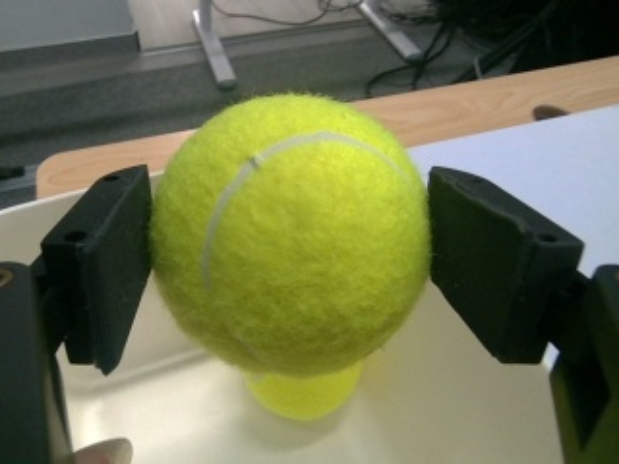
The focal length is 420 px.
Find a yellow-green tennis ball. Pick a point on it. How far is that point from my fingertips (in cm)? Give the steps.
Where the fingertips would meet: at (279, 213), depth ≈ 10.8 cm
Yellow-green tennis ball: at (291, 221), depth ≈ 6.7 cm
Forward = object depth − fingertip depth = 6.7 − 10.8 = -4.1 cm
Right of the fingertips ≈ 0.0 cm
Down from the fingertips ≈ 0.3 cm
Distance = √(forward² + right² + down²) = √((-4.1)² + 0.0² + 0.3²) = 4.1 cm
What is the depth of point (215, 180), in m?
0.070
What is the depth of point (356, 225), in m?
0.069
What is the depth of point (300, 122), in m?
0.073
